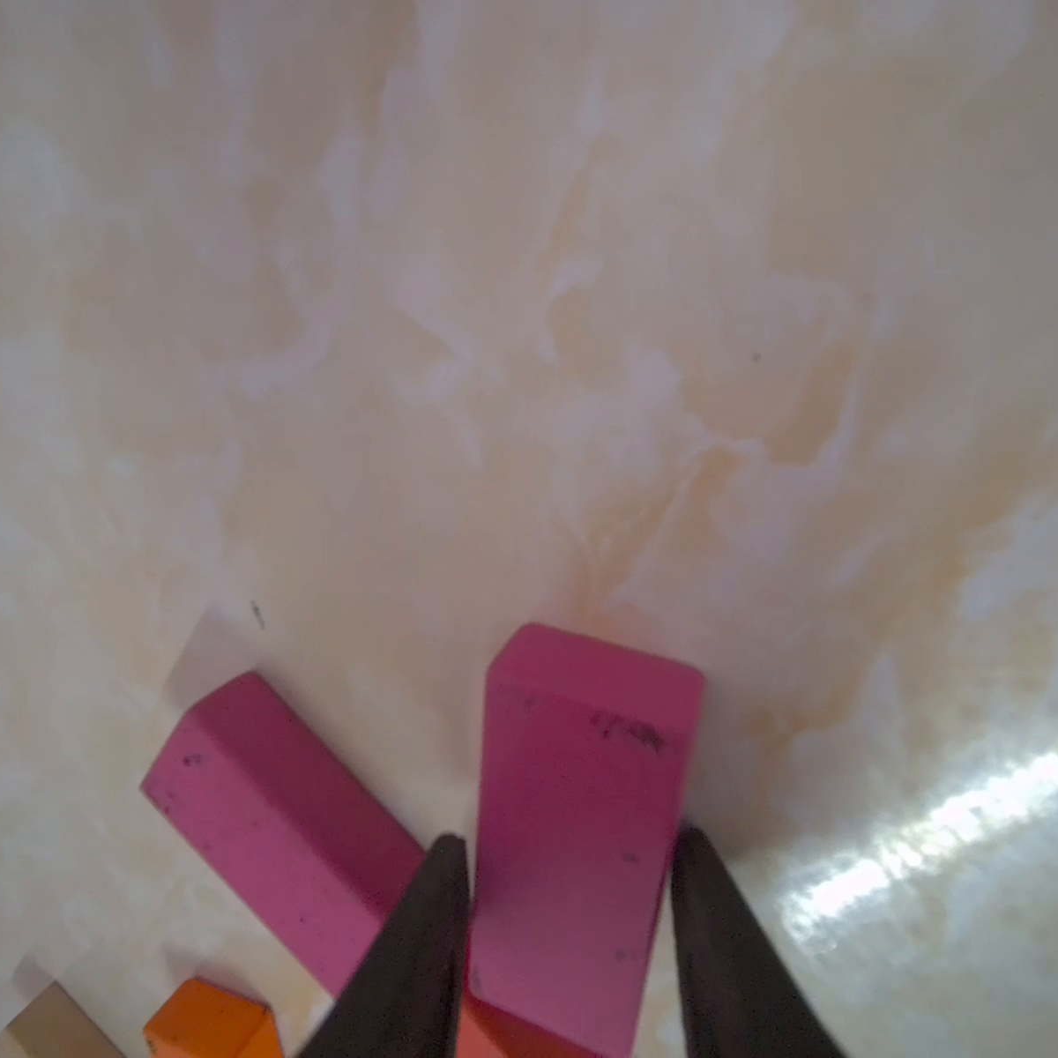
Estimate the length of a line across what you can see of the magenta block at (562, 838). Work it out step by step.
Physical size ≈ 2.8 cm
Opposite edges: (477, 822), (669, 858)
Size in pixels = sqrt((669 - 477)^2 + (858 - 822)^2) = 195 px
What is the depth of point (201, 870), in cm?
14.4
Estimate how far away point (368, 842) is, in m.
0.109
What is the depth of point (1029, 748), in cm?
7.4
